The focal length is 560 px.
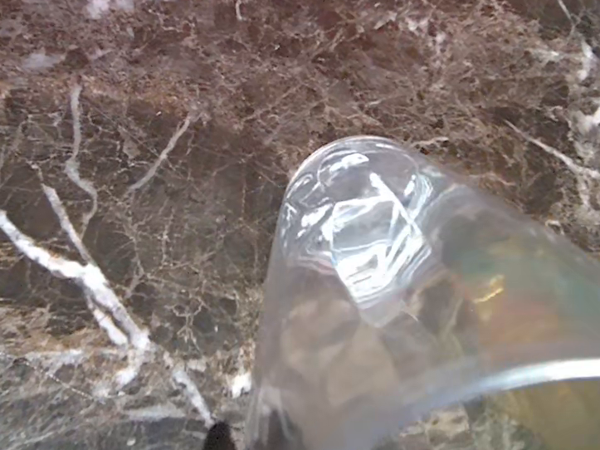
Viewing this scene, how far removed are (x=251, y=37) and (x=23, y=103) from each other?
89 millimetres

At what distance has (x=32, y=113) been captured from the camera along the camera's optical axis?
0.183m

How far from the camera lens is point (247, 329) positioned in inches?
8.55

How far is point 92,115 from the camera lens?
0.628ft

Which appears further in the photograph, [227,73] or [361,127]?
[361,127]

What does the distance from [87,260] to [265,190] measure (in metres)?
0.070

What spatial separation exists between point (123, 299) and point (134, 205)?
31 millimetres

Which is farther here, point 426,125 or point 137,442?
point 426,125

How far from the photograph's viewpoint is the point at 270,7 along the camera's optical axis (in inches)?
8.61

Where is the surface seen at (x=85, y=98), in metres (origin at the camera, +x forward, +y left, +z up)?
(0.190, 0.078, 0.043)

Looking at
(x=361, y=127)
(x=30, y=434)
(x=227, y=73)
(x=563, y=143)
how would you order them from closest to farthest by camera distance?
(x=30, y=434) → (x=227, y=73) → (x=361, y=127) → (x=563, y=143)

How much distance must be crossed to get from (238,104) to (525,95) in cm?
14.6

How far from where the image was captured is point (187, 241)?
0.207 meters

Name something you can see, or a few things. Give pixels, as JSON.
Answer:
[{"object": "tilted clear tumbler", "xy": [460, 340]}]

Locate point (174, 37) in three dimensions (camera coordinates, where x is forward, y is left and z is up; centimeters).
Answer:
(20.3, 4.9, 6.7)

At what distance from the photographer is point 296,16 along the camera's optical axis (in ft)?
0.734

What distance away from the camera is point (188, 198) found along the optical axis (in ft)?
0.678

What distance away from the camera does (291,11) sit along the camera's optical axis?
0.223 meters
